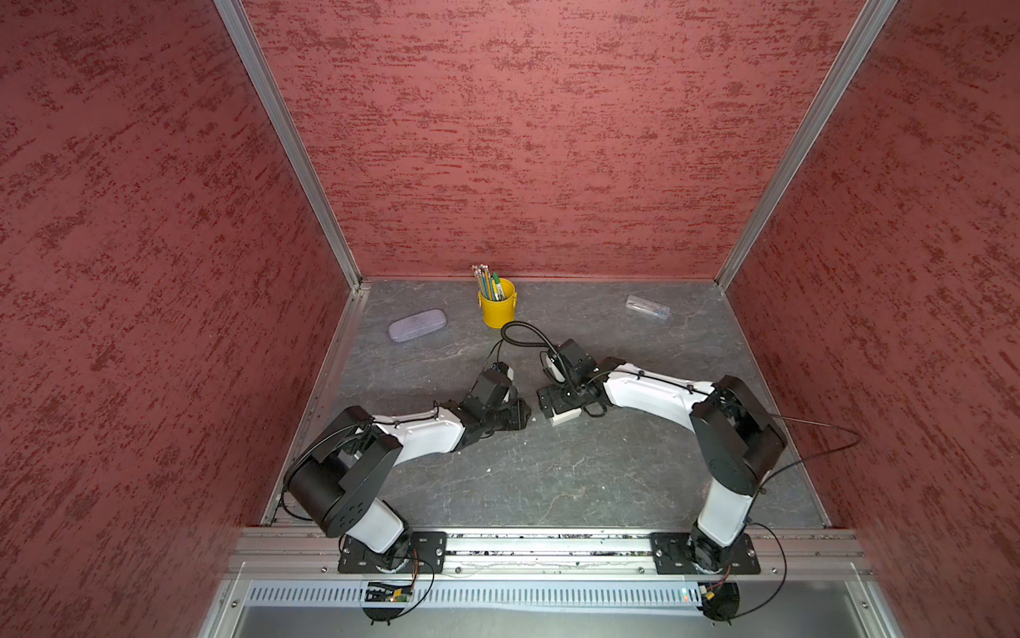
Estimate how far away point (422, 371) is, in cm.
101.9
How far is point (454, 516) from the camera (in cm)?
80.1
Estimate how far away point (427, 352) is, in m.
1.059
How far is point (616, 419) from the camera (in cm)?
94.1
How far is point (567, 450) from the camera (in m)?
0.894
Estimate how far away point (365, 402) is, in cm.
96.3
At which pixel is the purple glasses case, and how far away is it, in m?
(407, 327), 1.074 m
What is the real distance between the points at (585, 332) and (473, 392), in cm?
48.6
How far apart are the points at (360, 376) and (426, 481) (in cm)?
34.0
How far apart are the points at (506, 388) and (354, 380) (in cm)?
48.9
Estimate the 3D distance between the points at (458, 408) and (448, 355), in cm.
36.9
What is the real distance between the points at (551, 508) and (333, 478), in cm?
50.1
